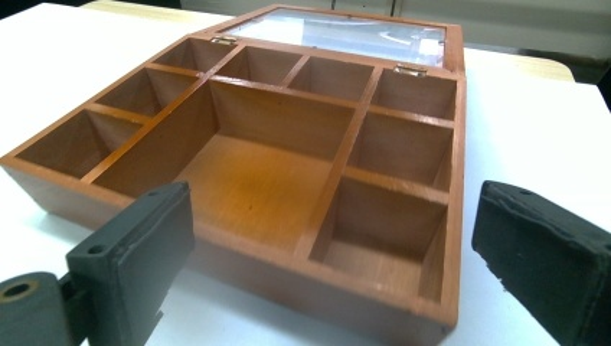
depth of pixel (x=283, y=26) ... 389 millimeters
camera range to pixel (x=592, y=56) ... 1275 millimeters
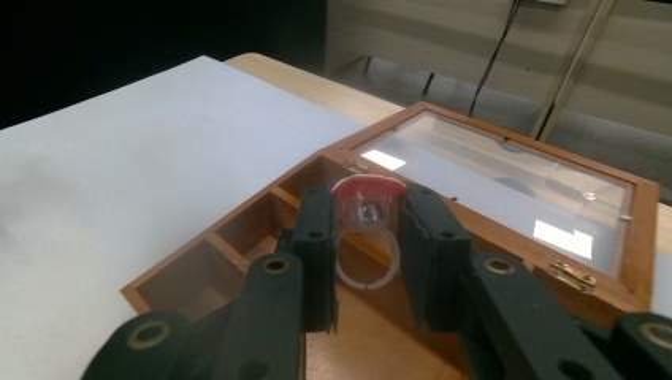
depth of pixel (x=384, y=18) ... 1503 millimeters
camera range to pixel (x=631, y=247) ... 248 millimeters
